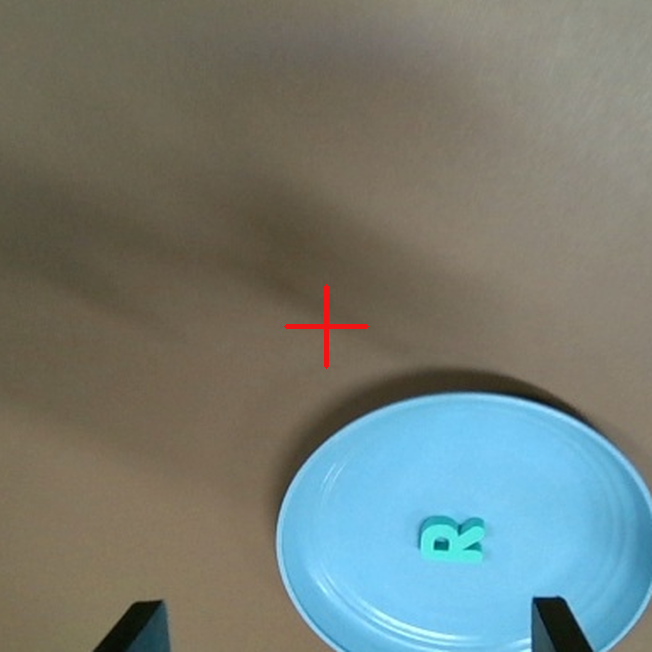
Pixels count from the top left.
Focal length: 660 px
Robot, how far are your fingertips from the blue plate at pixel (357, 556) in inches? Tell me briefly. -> About 8.2 in straight-line.
